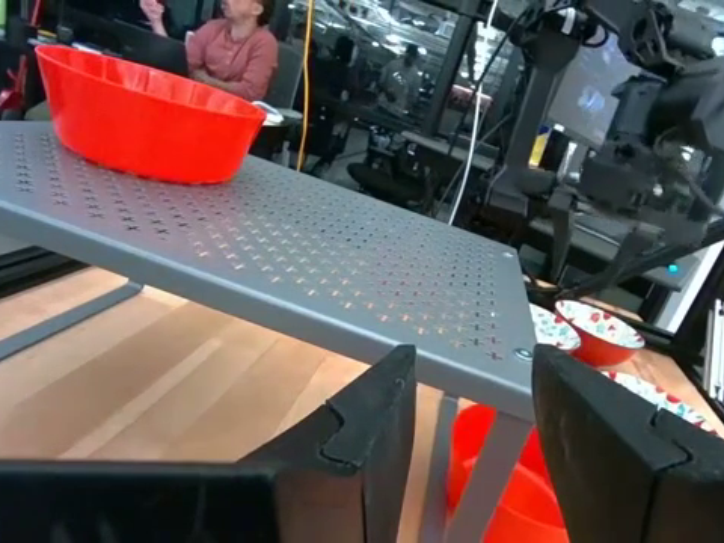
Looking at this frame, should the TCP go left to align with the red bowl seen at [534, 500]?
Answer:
No.
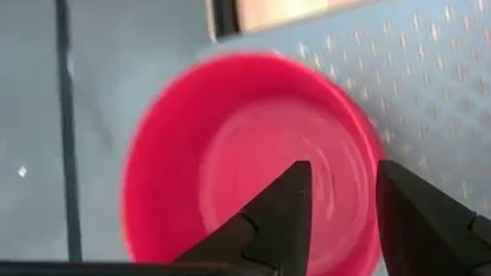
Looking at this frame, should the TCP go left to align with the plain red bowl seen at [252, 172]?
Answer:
Yes.
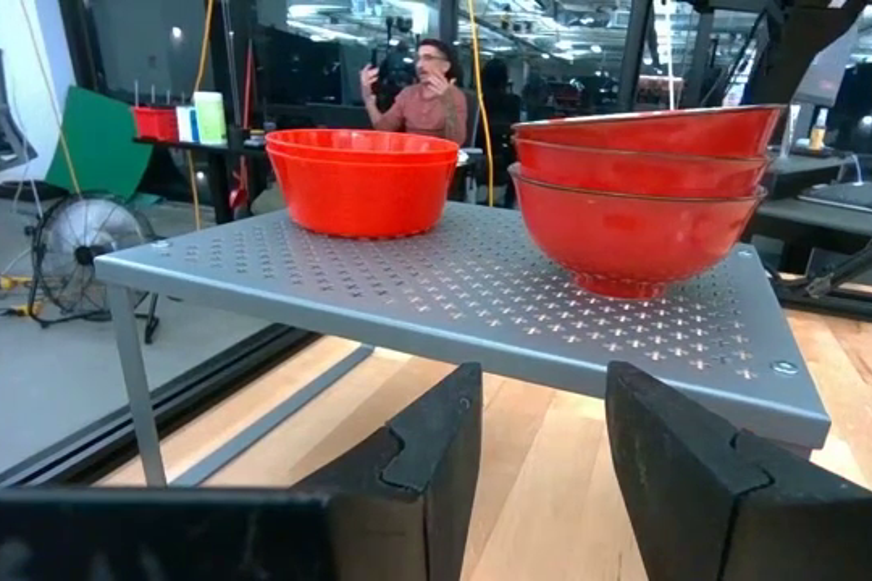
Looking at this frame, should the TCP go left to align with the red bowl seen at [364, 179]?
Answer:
Yes.
